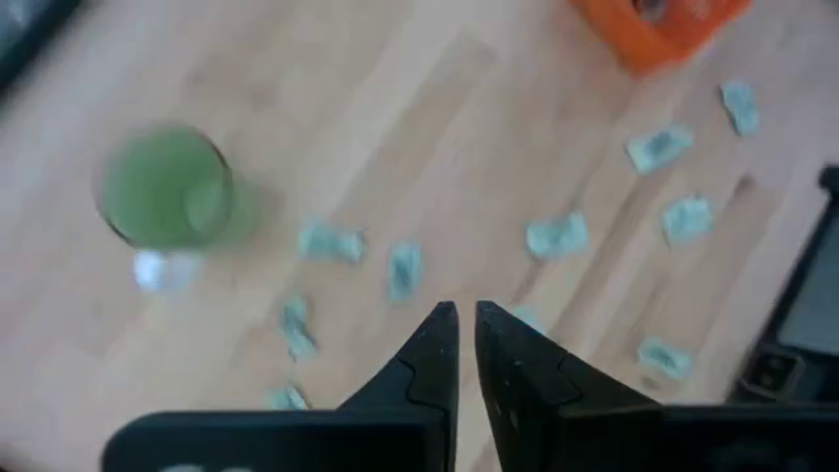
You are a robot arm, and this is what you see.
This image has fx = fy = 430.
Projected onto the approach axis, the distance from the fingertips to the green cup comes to 20.0 cm.
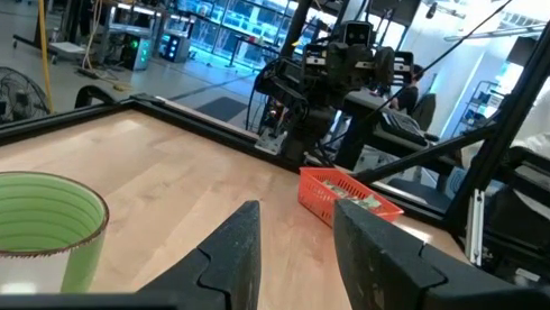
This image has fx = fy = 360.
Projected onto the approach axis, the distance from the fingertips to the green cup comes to 11.2 cm.
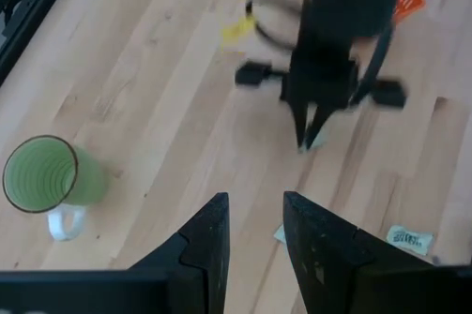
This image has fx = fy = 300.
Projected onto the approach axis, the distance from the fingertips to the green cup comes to 26.4 cm.
